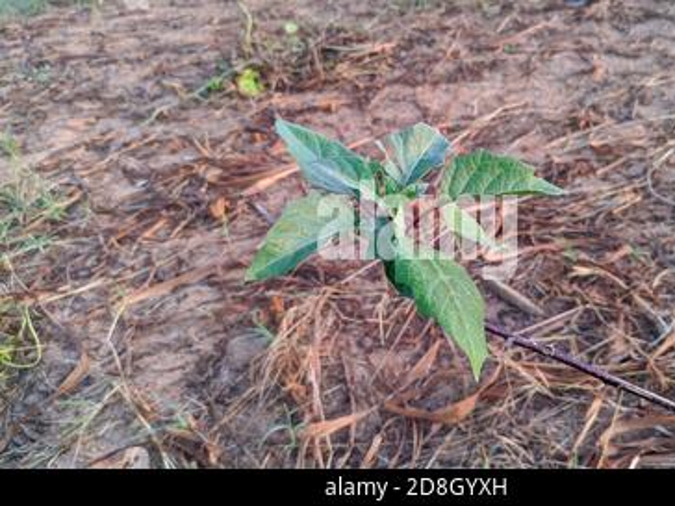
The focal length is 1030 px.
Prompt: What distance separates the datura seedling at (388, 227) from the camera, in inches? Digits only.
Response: 24.8

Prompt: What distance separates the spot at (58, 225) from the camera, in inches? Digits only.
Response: 47.3

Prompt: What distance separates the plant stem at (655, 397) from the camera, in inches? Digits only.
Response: 26.4

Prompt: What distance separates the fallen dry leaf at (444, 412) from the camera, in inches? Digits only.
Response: 35.8

